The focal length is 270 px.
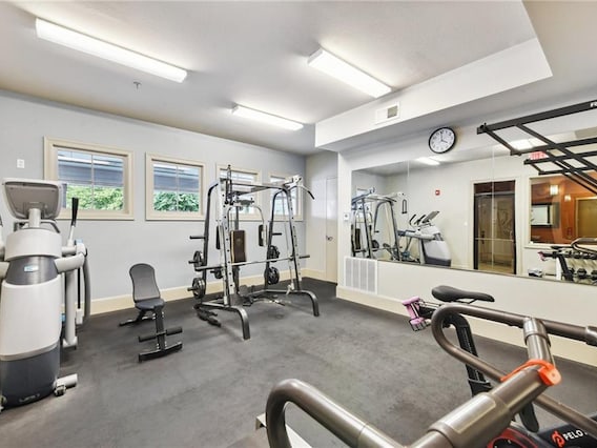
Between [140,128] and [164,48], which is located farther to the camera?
[140,128]

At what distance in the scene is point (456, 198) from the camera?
387cm

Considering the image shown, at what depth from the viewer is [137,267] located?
3.48 meters

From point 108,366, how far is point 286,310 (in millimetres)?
2438

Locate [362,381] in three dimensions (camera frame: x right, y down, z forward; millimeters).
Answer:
(552, 1383, 2413)

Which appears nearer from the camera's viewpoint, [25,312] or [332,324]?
[25,312]

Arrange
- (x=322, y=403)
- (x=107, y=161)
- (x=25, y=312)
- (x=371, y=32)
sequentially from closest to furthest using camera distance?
(x=322, y=403)
(x=25, y=312)
(x=371, y=32)
(x=107, y=161)

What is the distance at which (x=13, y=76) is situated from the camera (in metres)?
2.99

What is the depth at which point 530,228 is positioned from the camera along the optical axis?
332cm

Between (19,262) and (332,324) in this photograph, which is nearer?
(19,262)

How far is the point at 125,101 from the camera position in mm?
3714

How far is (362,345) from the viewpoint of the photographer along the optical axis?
10.3 feet

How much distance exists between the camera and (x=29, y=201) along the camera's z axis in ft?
7.43

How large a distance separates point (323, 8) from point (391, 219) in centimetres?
321

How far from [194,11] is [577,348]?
4.74m

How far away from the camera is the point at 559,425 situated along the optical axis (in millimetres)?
1191

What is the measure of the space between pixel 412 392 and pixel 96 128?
5247mm

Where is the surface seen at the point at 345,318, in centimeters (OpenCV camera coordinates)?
(68, 139, 404)

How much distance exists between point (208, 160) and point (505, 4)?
15.1 ft

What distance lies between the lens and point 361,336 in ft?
11.1

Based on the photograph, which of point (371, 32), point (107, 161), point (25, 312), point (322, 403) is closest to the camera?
point (322, 403)

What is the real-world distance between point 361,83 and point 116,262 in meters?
4.38

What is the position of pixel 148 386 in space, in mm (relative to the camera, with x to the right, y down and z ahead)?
(-1287, 1392, 2255)
